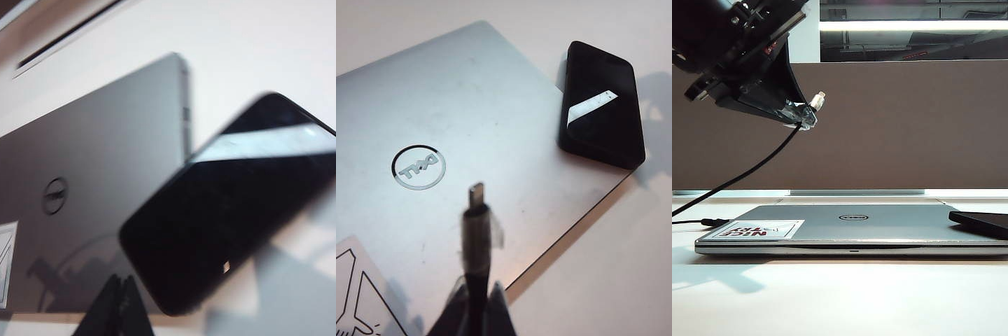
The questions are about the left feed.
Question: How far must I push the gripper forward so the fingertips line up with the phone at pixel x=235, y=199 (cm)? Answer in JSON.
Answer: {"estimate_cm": 11.5}

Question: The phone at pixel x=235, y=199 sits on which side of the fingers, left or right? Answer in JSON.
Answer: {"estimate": "right"}

